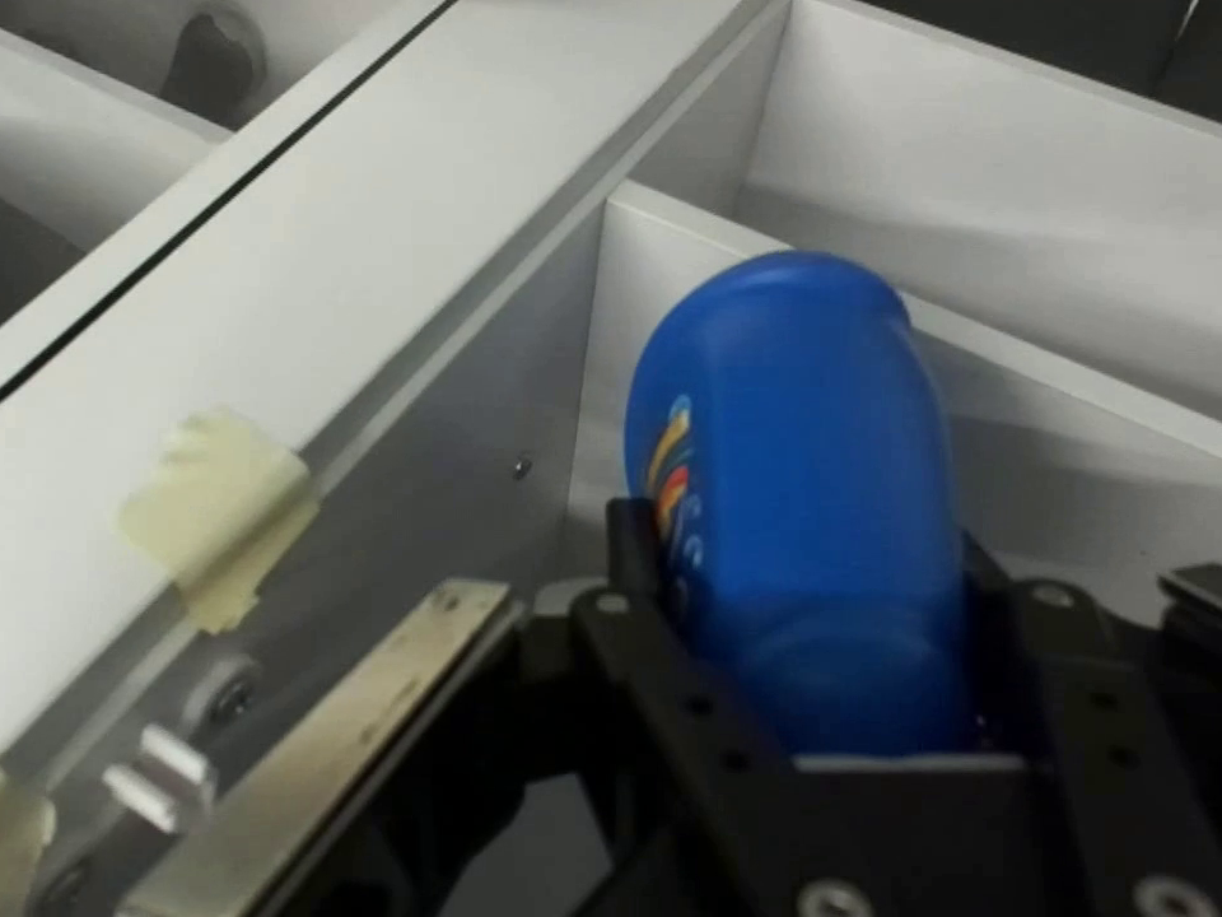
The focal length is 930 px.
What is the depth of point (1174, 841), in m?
0.076
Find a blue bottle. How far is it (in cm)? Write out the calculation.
Position in the image: (788, 454)
Endpoints: (659, 531), (951, 489)
Size in pixels = √((951 - 659)² + (531 - 489)²) = 295 px
True size ≈ 4.5 cm
Distance = focal length × true size / size in pixels = 930 × 4.5 / 295 = 14.2 cm
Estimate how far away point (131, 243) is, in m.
0.165
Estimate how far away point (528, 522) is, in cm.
24.9
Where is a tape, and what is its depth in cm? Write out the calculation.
Position in the image: (223, 511)
Endpoints: (173, 577), (270, 440)
Size in pixels = √((270 - 173)² + (577 - 440)²) = 168 px
True size ≈ 2.5 cm
Distance = focal length × true size / size in pixels = 930 × 2.5 / 168 = 13.8 cm
